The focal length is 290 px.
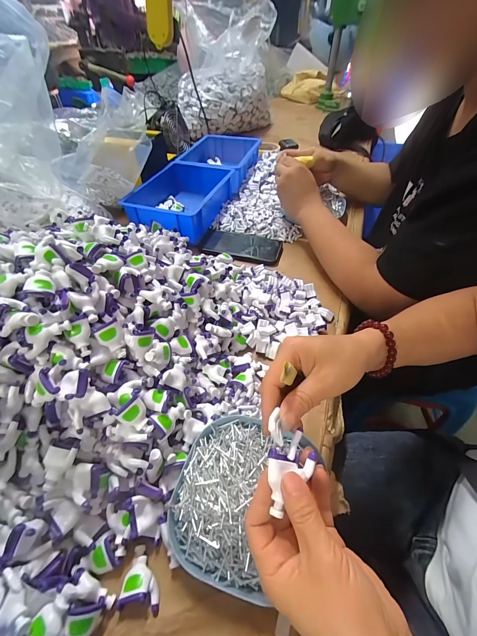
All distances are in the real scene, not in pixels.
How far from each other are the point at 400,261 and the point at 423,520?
1.084 ft

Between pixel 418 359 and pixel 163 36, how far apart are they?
1.232 m

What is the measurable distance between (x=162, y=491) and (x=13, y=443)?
14.4cm

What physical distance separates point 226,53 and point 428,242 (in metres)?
1.279

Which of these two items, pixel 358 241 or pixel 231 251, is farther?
pixel 231 251

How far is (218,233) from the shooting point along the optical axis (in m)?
0.632

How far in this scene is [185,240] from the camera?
0.572 meters

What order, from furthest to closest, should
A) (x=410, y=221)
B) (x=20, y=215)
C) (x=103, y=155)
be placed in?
(x=103, y=155) > (x=20, y=215) > (x=410, y=221)

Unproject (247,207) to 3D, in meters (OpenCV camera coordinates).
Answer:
(0.022, -0.261, 0.678)

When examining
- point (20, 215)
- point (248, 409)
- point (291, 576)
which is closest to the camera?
point (291, 576)

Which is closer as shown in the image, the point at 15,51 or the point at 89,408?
the point at 89,408

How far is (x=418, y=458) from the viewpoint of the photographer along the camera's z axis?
381mm

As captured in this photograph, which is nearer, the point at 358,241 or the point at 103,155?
the point at 358,241

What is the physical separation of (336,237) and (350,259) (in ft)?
0.237

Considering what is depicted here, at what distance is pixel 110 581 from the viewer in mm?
259

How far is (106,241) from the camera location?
36.8 cm

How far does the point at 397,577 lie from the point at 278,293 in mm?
381

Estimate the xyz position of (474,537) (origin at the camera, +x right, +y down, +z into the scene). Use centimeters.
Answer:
(24.3, 22.6, 29.5)

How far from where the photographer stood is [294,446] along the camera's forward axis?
218 millimetres

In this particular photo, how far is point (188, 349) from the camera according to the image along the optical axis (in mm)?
356

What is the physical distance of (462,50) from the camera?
745mm

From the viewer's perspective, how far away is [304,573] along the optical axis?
6.63 inches

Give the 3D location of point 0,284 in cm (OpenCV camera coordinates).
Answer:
(-22.9, -3.2, 27.7)
